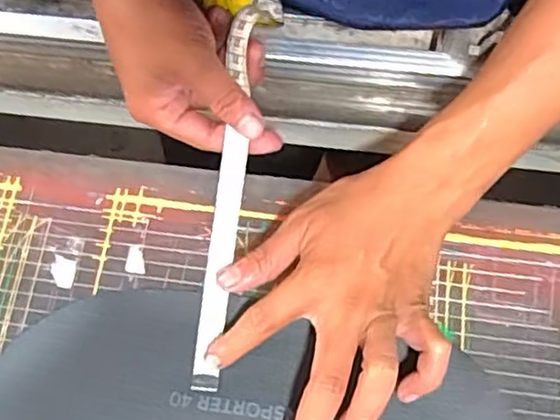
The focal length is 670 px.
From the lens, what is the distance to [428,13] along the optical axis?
40.5 centimetres

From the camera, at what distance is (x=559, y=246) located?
0.428m

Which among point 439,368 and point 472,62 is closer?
point 439,368

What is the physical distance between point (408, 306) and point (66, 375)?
20.6cm

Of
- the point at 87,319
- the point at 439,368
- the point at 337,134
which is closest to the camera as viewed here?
the point at 439,368

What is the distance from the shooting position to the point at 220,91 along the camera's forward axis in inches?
15.14

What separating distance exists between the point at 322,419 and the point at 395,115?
21.2 cm

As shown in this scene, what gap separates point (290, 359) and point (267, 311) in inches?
1.57

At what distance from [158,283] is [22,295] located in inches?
3.44

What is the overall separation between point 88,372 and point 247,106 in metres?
0.185

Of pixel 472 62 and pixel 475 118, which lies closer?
pixel 475 118

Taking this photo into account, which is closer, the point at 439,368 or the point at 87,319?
the point at 439,368

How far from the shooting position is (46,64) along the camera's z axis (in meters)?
0.480

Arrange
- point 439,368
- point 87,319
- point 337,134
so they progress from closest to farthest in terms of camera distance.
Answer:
1. point 439,368
2. point 87,319
3. point 337,134

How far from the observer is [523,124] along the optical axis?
1.222 feet

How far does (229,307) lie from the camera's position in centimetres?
41.3

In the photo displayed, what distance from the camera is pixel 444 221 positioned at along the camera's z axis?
0.385 m

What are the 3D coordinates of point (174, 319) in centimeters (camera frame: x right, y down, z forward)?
(-6.5, 6.6, 40.6)

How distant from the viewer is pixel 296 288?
1.231ft

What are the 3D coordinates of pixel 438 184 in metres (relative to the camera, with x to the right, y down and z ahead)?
(0.089, -0.014, 0.377)

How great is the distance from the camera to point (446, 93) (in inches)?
18.03

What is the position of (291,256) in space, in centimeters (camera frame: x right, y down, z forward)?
(0.7, 2.7, 39.6)

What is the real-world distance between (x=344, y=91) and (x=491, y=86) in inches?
4.59
